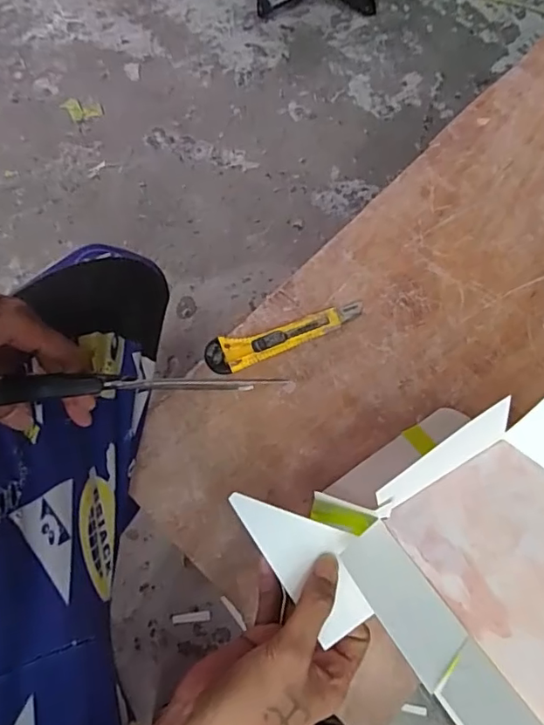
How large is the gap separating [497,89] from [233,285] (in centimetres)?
45.6

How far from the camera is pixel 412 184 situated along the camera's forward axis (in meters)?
0.60

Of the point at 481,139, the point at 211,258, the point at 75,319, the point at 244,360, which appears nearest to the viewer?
the point at 75,319

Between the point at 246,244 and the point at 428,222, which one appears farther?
the point at 246,244

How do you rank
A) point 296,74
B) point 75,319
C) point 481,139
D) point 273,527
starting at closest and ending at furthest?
point 273,527 → point 75,319 → point 481,139 → point 296,74

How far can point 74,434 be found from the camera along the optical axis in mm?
447

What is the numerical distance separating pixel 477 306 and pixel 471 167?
0.18m

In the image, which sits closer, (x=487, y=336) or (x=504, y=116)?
(x=487, y=336)

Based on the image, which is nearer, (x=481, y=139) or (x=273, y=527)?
(x=273, y=527)

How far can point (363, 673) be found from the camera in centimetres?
45.0

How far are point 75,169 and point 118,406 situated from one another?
61.9 centimetres

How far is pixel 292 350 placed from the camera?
544 millimetres

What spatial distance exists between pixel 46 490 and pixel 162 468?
0.387 feet

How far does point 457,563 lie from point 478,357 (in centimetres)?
25.5

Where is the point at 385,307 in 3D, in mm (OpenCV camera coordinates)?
(125, -59, 559)

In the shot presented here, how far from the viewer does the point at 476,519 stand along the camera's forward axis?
1.152 feet

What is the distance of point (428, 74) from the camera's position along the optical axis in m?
0.96

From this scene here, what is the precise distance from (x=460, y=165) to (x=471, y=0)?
663 millimetres

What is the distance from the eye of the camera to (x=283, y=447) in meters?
0.52

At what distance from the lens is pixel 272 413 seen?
52.8 cm

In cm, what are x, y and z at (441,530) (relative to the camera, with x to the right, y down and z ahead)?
(11.8, 11.6, 35.0)

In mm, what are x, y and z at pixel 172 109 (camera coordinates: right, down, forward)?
(-172, -450, 971)

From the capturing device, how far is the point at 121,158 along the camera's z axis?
94.3cm
